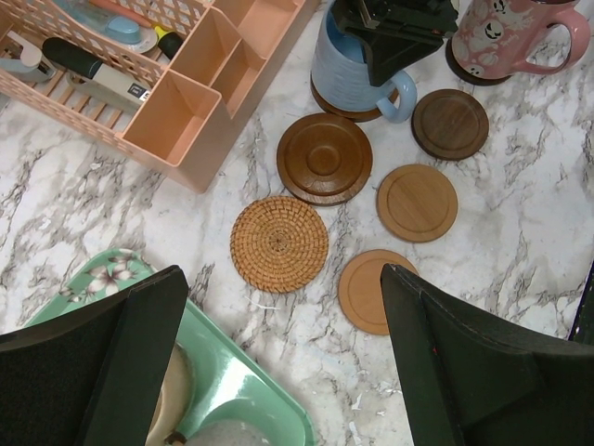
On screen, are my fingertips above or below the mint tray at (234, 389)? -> above
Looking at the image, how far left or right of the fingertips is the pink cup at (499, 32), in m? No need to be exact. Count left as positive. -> -0.21
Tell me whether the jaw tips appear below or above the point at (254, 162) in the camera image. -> below
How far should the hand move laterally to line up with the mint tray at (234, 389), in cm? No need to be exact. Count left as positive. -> +6
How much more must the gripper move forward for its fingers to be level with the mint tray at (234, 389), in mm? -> 29
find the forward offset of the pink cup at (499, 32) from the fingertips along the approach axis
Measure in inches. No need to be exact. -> 12
